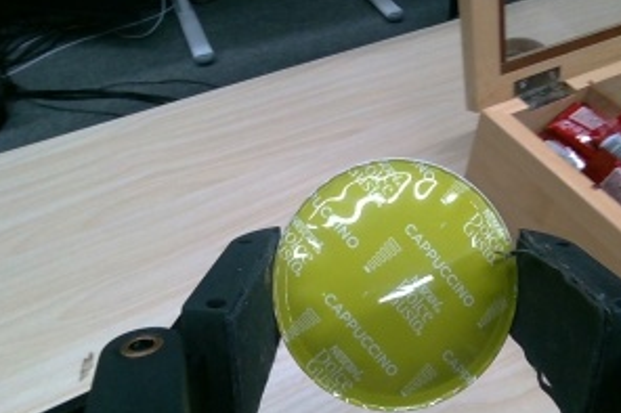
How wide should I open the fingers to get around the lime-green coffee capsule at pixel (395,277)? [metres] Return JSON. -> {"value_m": 0.046}
